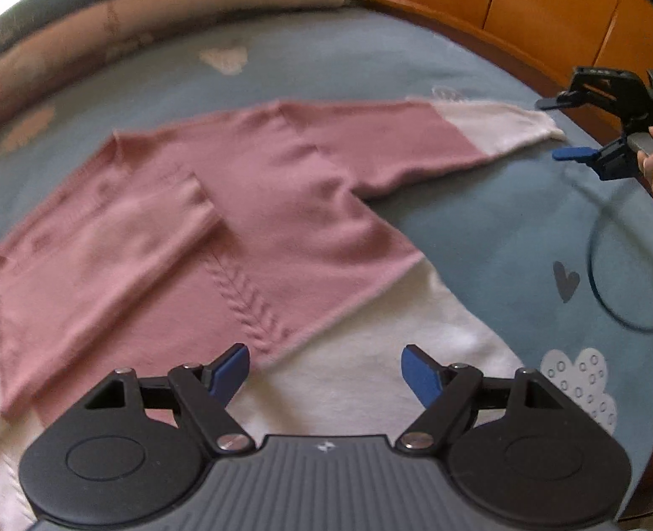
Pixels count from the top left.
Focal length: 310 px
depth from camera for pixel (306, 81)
0.351 metres
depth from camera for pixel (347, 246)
0.202 metres
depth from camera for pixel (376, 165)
0.251 metres
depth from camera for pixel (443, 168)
0.257 metres
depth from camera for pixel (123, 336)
0.162 metres
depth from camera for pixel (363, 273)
0.193 metres
